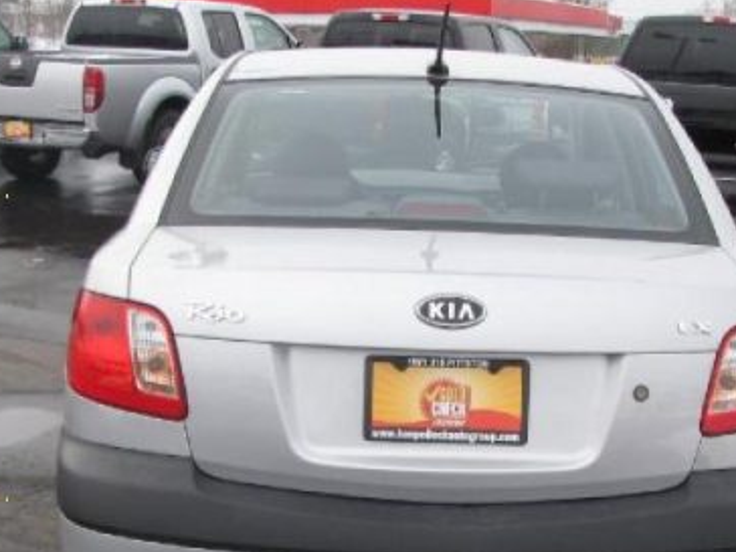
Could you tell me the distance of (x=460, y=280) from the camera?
3.17m

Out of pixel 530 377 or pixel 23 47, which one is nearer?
pixel 530 377

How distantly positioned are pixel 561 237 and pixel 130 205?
1052cm

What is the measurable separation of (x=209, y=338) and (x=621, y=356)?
2.97 ft

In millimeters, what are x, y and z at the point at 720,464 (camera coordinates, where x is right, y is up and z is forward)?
(801, -426, 3176)

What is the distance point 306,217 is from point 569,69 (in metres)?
1.26

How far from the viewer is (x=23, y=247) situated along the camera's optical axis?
11.0m

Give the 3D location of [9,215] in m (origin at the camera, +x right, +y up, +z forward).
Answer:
(-3.23, 0.54, 12.87)

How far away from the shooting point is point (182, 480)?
310 centimetres

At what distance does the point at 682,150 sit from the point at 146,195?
1.54 meters

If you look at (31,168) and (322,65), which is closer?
(322,65)

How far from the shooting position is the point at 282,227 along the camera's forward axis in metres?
3.60

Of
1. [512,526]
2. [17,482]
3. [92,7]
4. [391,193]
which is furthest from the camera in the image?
[92,7]

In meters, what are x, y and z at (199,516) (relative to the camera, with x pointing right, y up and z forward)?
(-0.37, -0.52, 3.05)

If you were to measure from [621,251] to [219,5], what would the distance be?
12.9 meters

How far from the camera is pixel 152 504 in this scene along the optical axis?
3.08 metres

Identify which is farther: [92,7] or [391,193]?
[92,7]

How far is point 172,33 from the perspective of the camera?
49.4 ft

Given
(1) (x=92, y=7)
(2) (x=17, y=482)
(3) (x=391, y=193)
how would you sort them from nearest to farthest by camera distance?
(3) (x=391, y=193) < (2) (x=17, y=482) < (1) (x=92, y=7)

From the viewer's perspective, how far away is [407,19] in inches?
612

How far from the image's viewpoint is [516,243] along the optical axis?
3.50m

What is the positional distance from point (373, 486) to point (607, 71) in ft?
6.90

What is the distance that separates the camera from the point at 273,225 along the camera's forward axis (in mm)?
3630
